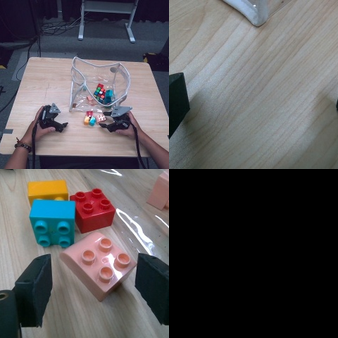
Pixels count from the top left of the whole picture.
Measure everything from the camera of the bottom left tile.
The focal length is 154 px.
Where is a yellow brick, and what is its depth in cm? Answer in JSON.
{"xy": [47, 191], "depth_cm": 12.0}
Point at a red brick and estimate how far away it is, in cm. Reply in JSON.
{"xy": [92, 211], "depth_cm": 12.7}
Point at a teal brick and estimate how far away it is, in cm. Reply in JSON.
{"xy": [52, 222], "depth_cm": 10.8}
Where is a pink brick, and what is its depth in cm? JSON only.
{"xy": [98, 269], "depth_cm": 9.7}
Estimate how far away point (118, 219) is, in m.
0.15
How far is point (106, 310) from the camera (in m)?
0.10
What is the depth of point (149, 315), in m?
0.10
